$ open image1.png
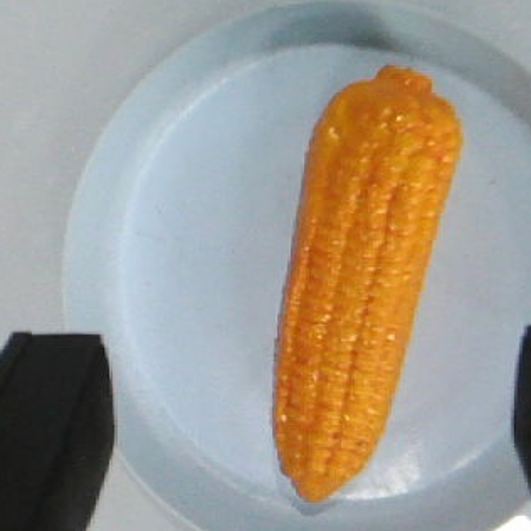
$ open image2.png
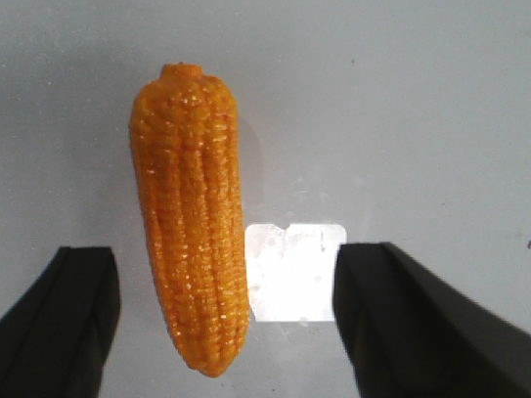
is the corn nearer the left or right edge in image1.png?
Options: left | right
right
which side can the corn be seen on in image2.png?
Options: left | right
left
